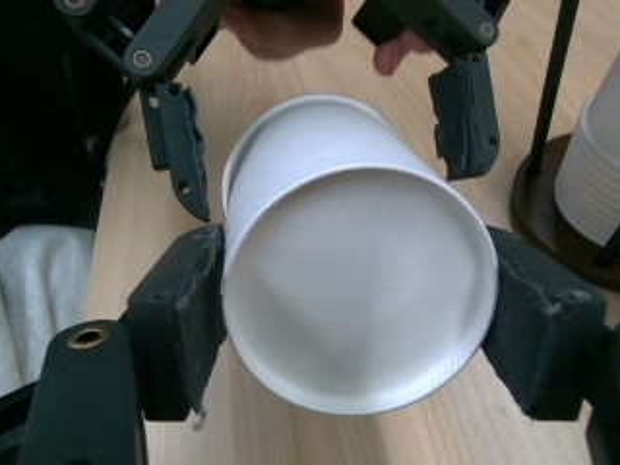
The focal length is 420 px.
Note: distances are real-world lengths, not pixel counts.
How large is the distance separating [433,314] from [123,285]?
0.227 meters

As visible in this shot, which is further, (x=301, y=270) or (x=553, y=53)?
(x=553, y=53)

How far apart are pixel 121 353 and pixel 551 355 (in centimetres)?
6.9

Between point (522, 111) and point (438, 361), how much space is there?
0.260 metres

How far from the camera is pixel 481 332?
0.081 meters

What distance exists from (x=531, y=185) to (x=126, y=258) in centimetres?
25.1

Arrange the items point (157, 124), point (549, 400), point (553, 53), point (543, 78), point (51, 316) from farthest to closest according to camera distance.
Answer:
1. point (543, 78)
2. point (51, 316)
3. point (553, 53)
4. point (157, 124)
5. point (549, 400)

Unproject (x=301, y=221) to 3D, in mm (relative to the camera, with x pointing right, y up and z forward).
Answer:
(-2, 2, 78)

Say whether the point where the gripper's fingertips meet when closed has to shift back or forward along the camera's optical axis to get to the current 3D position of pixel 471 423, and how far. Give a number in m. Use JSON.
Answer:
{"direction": "forward", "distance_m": 0.066}

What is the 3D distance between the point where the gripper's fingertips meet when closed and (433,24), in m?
0.089

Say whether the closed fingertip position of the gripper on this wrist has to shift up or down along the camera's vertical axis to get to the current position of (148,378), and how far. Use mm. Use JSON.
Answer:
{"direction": "down", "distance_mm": 18}

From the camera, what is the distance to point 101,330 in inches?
2.66

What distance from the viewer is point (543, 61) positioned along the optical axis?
31.7 centimetres

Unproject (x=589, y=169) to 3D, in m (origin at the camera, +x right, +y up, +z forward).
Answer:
(0.127, 0.028, 0.189)

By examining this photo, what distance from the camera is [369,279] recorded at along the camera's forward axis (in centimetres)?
8.1

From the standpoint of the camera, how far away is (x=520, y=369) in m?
0.076

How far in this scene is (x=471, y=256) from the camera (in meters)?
0.079

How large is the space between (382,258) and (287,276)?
0.060ft

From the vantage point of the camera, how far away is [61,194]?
12.96 inches

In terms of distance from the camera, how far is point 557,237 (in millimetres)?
213

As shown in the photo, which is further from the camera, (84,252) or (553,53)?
(84,252)

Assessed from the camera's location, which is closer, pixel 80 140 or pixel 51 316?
pixel 51 316

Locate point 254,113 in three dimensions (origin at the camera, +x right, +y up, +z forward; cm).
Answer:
(-4.5, 9.7, 34.3)

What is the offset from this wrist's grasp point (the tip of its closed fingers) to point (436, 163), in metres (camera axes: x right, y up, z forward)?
(0.073, 0.051, 0.161)

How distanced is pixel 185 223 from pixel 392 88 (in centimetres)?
19.0

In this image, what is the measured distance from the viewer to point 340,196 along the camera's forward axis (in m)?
0.077

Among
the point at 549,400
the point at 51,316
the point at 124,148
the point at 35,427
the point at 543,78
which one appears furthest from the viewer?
the point at 124,148
